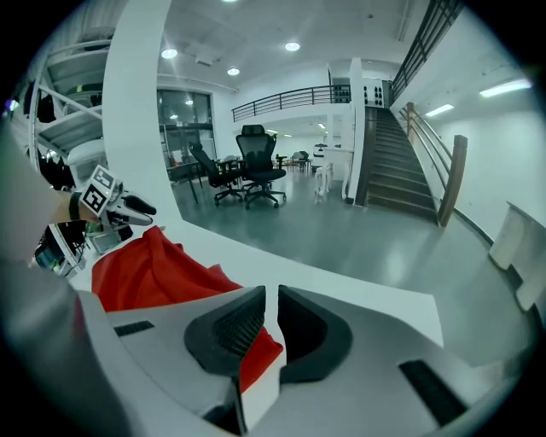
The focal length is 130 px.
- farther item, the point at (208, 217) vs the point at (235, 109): point at (235, 109)
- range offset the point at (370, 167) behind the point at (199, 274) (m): 1.19
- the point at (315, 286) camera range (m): 0.18
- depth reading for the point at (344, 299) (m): 0.16
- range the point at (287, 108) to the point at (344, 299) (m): 6.60
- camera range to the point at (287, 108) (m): 4.44
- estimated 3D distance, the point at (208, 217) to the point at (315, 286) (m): 1.74
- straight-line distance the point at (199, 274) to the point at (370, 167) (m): 2.01
